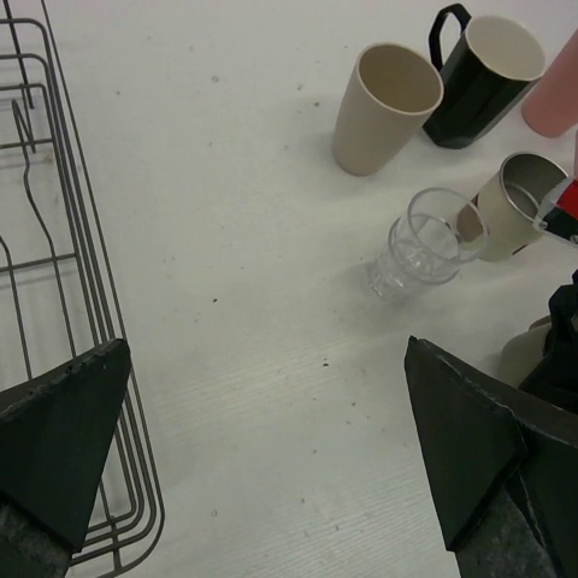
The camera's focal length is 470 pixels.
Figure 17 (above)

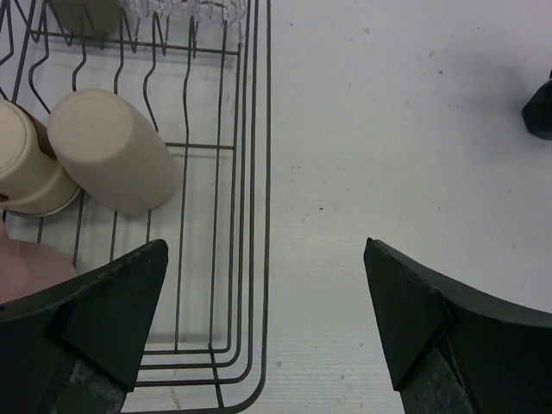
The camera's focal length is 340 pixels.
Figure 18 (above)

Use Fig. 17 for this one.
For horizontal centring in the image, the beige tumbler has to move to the left.
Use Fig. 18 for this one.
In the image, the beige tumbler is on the left.
